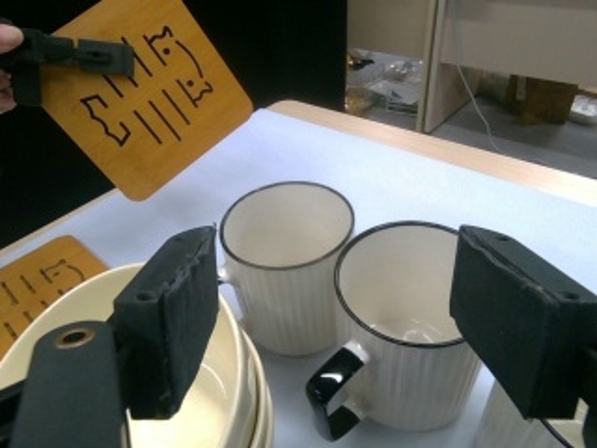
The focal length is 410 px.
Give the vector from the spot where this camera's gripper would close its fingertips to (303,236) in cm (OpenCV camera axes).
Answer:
(-0.5, 0.1, 19.8)

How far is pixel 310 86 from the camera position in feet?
5.350

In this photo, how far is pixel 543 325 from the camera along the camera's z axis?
67 mm

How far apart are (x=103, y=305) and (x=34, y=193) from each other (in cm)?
125.9

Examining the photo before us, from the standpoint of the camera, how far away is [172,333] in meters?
0.070

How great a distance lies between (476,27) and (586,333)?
174.3 centimetres

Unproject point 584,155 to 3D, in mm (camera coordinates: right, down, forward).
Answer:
(1156, -275, 1627)

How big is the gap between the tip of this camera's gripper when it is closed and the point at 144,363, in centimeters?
5.8

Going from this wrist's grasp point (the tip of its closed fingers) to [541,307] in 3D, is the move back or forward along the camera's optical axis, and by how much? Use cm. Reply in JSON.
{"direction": "back", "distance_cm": 4.5}

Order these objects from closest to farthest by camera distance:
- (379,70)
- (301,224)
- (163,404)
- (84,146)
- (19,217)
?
(163,404) → (301,224) → (84,146) → (19,217) → (379,70)

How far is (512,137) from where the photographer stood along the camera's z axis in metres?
1.786

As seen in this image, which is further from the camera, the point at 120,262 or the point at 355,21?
the point at 355,21

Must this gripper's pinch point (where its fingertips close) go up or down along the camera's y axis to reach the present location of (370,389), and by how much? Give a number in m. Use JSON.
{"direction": "down", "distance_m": 0.081}

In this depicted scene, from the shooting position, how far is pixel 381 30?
1.765 m

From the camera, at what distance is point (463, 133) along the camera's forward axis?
185.3 cm

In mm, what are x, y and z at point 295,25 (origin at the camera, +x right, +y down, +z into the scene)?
(-10, -728, 1482)

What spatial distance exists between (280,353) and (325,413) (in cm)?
10.2

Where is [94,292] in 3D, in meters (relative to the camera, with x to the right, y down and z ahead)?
(-0.101, 0.034, 0.200)

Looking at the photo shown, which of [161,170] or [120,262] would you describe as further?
[120,262]

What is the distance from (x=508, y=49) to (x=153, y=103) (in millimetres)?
1544

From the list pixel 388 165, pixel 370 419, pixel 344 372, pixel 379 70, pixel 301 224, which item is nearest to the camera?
pixel 344 372

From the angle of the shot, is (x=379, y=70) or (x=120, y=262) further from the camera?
(x=379, y=70)

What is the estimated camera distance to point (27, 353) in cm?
18.8

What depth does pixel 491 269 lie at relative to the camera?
8.3cm

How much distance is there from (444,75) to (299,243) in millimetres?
1713

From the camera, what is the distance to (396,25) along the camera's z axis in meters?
1.703

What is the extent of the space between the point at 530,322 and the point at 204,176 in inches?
18.04
